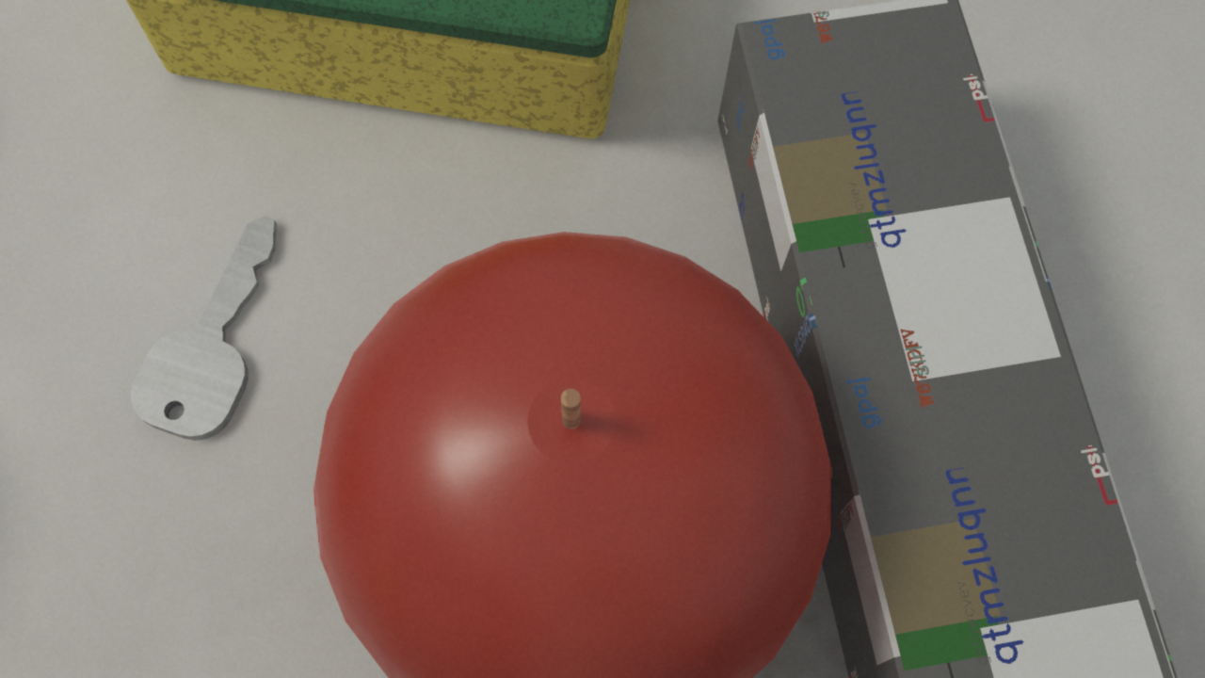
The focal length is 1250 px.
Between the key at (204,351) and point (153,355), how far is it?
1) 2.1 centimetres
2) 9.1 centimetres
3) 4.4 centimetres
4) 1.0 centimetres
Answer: 4) 1.0 centimetres
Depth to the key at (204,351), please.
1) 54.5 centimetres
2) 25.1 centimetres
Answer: 2) 25.1 centimetres
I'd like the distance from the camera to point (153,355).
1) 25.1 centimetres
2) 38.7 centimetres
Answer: 1) 25.1 centimetres
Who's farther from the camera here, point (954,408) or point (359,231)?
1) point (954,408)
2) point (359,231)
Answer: 2) point (359,231)
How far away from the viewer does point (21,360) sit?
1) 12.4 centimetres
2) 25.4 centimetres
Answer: 2) 25.4 centimetres
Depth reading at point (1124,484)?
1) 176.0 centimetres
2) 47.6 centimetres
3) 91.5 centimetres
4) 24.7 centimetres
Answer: 4) 24.7 centimetres
